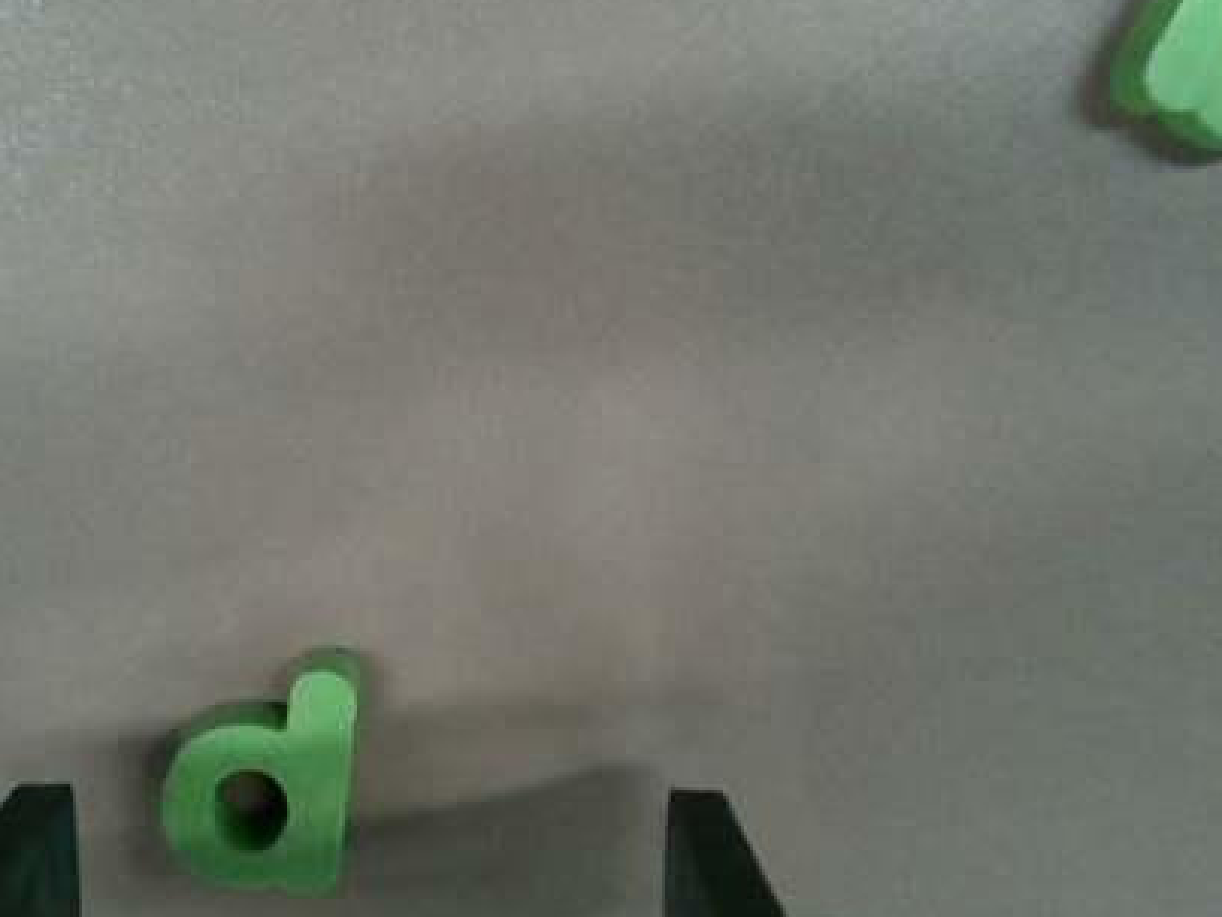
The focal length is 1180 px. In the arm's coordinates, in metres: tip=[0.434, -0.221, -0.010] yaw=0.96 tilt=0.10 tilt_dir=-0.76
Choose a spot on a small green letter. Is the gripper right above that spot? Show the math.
Small green letter: pixel (288, 749)
Where the gripper would land: (368, 871)
Error right in the image ≈ -0.009 m
Error up in the image ≈ 0.023 m
Image right, in the arm's axes = (cos(yaw), sin(yaw)) = (cos(0.96), sin(0.96)) = (0.574, 0.819)
Image up, in the arm's axes = (-sin(yaw), cos(yaw)) = (-0.819, 0.574)
Move = error right × image right + error up × image up = -0.009 × (0.574, 0.819) + 0.023 × (-0.819, 0.574) = (-0.024, 0.006) m
New position = tip + move = (0.434, -0.221) + (-0.024, 0.006) = (0.410, -0.215) m
Distance to move = √((-0.024)² + 0.006²) = 0.025 m
Lined up (within 0.02 m)? 0.025 ≥ 0.02, so no
